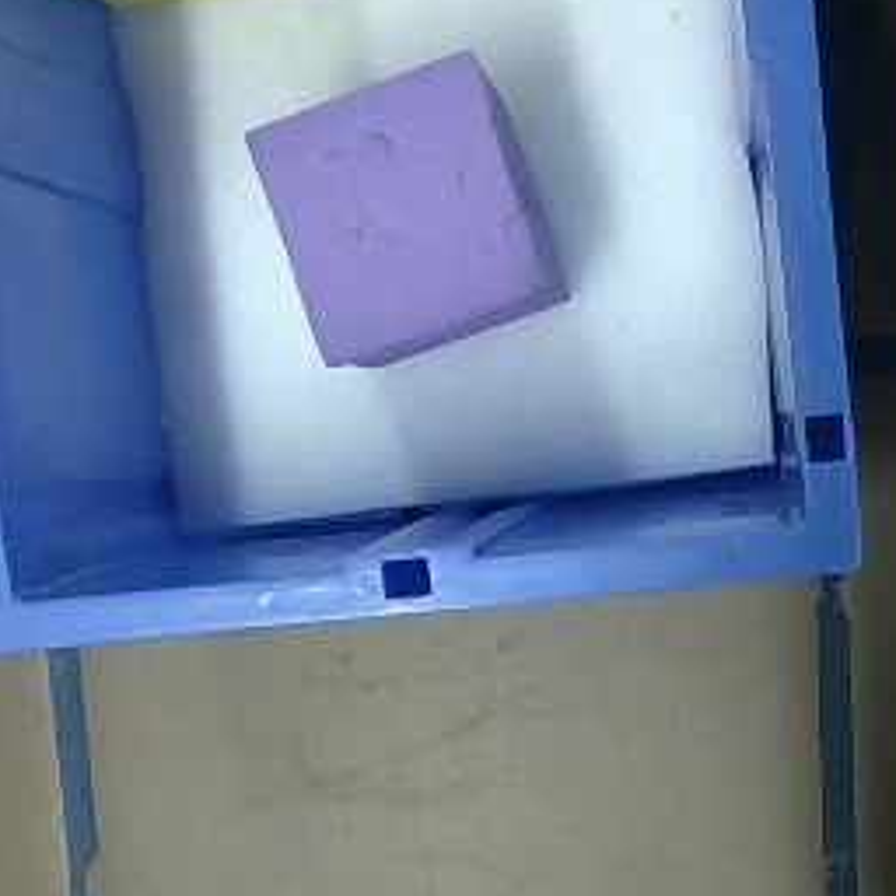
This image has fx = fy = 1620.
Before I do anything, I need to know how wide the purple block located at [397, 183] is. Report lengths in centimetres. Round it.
6 cm.
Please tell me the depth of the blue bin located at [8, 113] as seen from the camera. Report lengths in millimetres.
375 mm.
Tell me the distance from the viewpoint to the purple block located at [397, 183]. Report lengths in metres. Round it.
0.40 m.
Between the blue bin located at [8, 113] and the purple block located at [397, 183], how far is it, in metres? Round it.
0.09 m.
